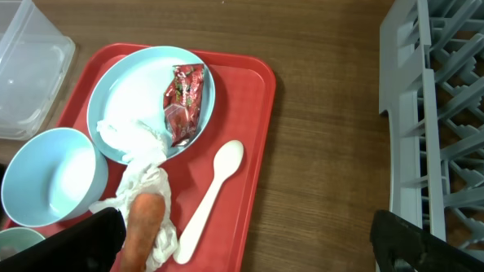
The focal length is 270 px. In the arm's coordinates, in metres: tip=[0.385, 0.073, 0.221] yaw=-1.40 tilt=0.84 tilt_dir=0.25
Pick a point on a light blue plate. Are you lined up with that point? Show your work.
Light blue plate: pixel (133, 84)
Going straight down, the gripper lands at: (262, 233)
Offset right in the image ≈ -0.191 m
Offset up in the image ≈ 0.206 m
Image right, in the arm's axes = (cos(yaw), sin(yaw)) = (cos(-1.40), sin(-1.40)) = (0.170, -0.985)
Image up, in the arm's axes = (-sin(yaw), cos(yaw)) = (0.985, 0.170)
Move = offset right × image right + offset up × image up = -0.191 × (0.170, -0.985) + 0.206 × (0.985, 0.170) = (0.170, 0.223) m
Target = tip + move = (0.385, 0.073) + (0.170, 0.223) = (0.555, 0.296) m
Distance to move = √(0.170² + 0.223²) = 0.280 m
Lined up (within 0.02 m)? 0.280 ≥ 0.02, so no
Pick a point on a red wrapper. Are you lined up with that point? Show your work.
Red wrapper: pixel (182, 96)
Going straight down, the gripper lands at: (262, 233)
Offset right in the image ≈ -0.105 m
Offset up in the image ≈ 0.171 m
Image right, in the arm's axes = (cos(yaw), sin(yaw)) = (cos(-1.40), sin(-1.40)) = (0.170, -0.985)
Image up, in the arm's axes = (-sin(yaw), cos(yaw)) = (0.985, 0.170)
Move = offset right × image right + offset up × image up = -0.105 × (0.170, -0.985) + 0.171 × (0.985, 0.170) = (0.151, 0.132) m
Target = tip + move = (0.385, 0.073) + (0.151, 0.132) = (0.536, 0.205) m
Distance to move = √(0.151² + 0.132²) = 0.201 m
Lined up (within 0.02 m)? 0.201 ≥ 0.02, so no
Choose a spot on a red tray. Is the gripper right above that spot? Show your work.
Red tray: pixel (244, 76)
Going straight down, the gripper lands at: (262, 233)
Offset right in the image ≈ -0.023 m
Offset up in the image ≈ 0.209 m
Image right, in the arm's axes = (cos(yaw), sin(yaw)) = (cos(-1.40), sin(-1.40)) = (0.170, -0.985)
Image up, in the arm's axes = (-sin(yaw), cos(yaw)) = (0.985, 0.170)
Move = offset right × image right + offset up × image up = -0.023 × (0.170, -0.985) + 0.209 × (0.985, 0.170) = (0.202, 0.058) m
Target = tip + move = (0.385, 0.073) + (0.202, 0.058) = (0.587, 0.131) m
Distance to move = √(0.202² + 0.058²) = 0.210 m
Lined up (within 0.02 m)? 0.210 ≥ 0.02, so no
